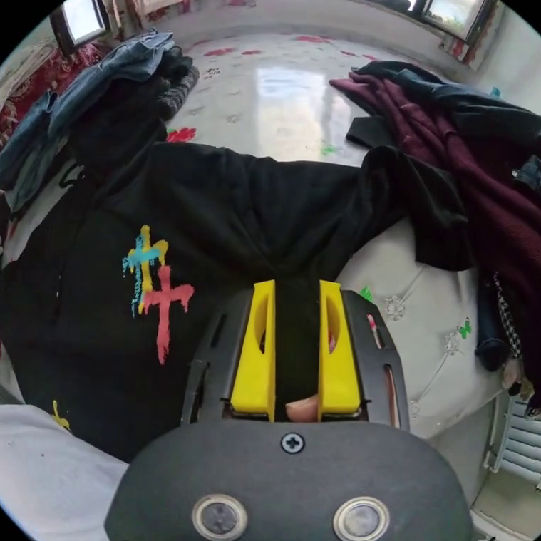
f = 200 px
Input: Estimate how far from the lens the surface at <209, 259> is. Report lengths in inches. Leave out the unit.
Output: 10.3
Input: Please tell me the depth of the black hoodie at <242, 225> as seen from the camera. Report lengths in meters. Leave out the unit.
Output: 0.263
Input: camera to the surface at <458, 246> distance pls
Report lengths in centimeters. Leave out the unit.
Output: 23.4
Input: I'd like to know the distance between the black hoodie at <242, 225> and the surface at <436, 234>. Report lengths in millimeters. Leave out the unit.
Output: 293
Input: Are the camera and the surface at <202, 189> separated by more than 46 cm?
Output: no
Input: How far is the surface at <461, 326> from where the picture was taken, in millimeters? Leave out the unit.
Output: 231
